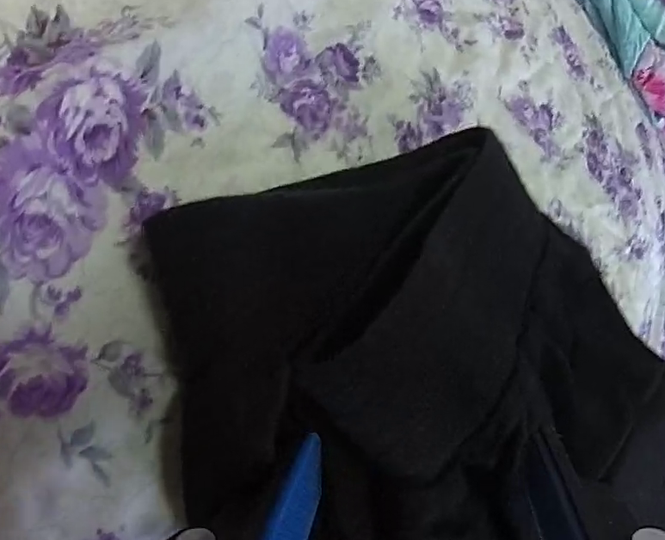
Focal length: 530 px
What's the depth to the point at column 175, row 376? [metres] About 0.113 metres.
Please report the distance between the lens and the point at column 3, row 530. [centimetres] The depth is 8.0 centimetres.
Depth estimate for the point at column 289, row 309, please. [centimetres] I'd say 12.4 centimetres.
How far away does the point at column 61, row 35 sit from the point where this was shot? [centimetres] Roughly 11.3 centimetres from the viewpoint.
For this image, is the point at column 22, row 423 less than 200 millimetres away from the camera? Yep.
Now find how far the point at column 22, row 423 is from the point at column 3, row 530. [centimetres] I get 2.2 centimetres.
